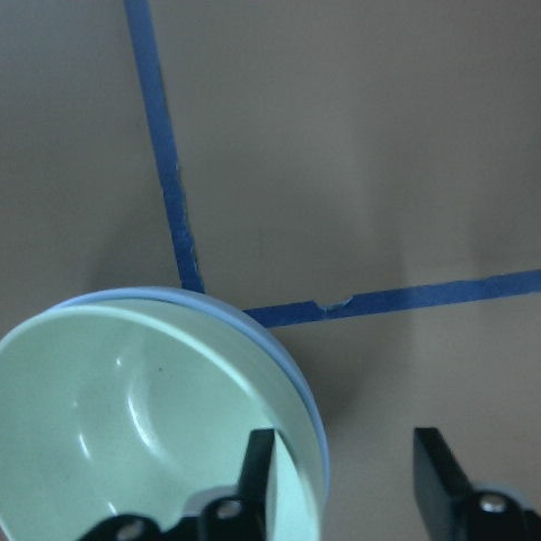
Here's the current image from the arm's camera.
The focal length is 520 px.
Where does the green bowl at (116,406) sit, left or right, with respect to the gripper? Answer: Left
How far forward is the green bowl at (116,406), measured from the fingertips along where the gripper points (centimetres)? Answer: About 7.5 centimetres
